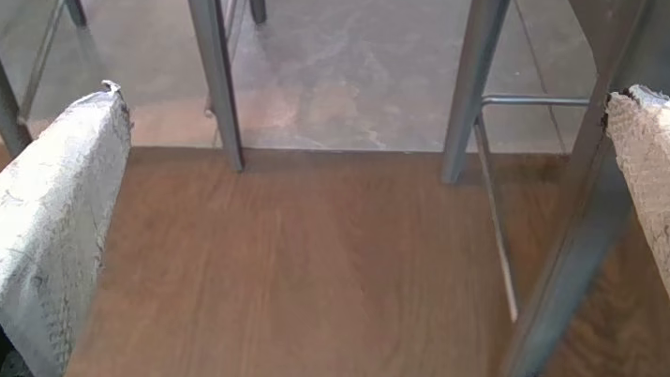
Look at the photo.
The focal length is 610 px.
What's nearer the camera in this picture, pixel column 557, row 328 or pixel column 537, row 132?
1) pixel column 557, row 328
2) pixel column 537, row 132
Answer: 1)
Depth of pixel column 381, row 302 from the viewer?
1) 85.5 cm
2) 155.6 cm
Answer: 1)
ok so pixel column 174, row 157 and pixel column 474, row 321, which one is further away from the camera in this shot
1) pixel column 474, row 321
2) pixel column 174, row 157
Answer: 2)
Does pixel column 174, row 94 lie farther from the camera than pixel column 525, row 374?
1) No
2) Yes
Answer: 2)
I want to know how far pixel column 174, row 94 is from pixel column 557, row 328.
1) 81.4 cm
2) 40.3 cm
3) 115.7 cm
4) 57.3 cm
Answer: 1)
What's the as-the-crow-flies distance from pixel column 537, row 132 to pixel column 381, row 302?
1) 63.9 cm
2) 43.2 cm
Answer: 2)
